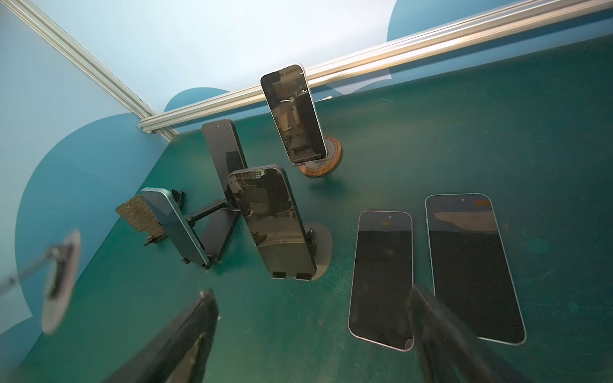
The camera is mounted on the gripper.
Claim one: the flat phone @ [382, 278] sits left of the standing phone @ [176, 222]. Claim two: the flat phone @ [382, 278] sits right of the standing phone @ [176, 222]. Which claim is true, the second claim or the first claim?
[A] the first claim
[B] the second claim
Answer: B
If this image were projected onto a thin translucent screen, which side of the standing phone @ [176, 222] would the flat phone @ [382, 278] seem to be on, left or right, to someone standing beside the projector?
[A] right
[B] left
Answer: A
